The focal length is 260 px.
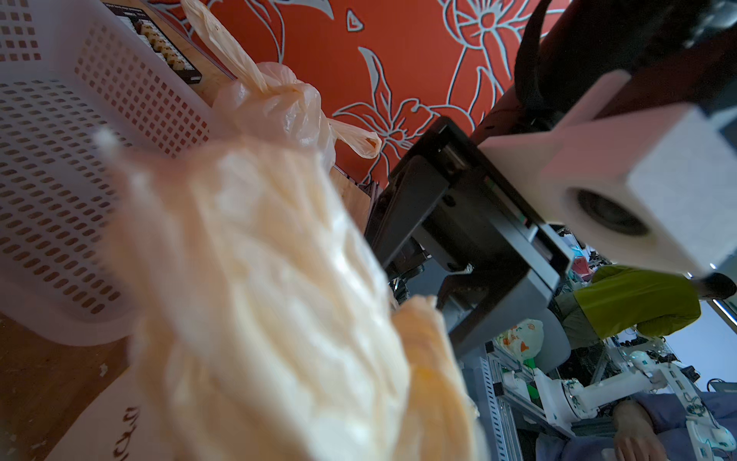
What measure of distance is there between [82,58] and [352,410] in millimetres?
522

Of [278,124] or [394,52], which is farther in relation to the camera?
[394,52]

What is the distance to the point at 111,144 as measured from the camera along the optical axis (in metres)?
0.343

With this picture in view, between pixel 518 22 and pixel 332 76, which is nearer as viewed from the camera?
pixel 518 22

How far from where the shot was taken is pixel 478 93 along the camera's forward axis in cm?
62.8

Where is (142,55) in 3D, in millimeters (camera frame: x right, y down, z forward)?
(-297, -202, 332)

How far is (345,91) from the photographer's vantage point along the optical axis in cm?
65.9

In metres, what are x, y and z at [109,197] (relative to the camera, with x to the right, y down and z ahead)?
(-0.320, -0.029, 0.314)

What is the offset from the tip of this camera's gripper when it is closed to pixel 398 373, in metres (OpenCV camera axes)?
(0.007, -0.012, -0.024)

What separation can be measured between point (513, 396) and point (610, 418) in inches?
12.96

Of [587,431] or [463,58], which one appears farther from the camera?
[587,431]

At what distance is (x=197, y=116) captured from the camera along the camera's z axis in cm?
35.7

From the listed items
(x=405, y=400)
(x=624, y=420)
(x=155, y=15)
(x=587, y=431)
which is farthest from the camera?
(x=587, y=431)

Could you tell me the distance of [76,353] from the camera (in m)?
0.242

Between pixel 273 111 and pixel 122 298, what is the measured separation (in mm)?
266

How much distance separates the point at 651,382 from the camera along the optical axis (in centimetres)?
77.7

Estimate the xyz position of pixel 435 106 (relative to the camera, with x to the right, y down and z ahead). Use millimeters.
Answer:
(160, -276, 658)

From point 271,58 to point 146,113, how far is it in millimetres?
364

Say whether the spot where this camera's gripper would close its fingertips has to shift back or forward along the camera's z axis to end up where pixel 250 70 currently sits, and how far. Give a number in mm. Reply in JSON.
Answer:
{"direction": "forward", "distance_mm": 238}

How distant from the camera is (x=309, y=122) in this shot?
37.2cm

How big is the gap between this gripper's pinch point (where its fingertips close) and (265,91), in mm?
377

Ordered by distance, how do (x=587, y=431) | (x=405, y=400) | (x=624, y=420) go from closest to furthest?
(x=405, y=400)
(x=624, y=420)
(x=587, y=431)

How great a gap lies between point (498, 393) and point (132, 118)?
952 millimetres

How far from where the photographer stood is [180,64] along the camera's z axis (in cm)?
47.1

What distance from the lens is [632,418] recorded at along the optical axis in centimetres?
71.5

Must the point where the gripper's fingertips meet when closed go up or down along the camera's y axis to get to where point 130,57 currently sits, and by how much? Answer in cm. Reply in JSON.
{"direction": "up", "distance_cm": 25.0}

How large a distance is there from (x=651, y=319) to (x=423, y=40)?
245.1 cm
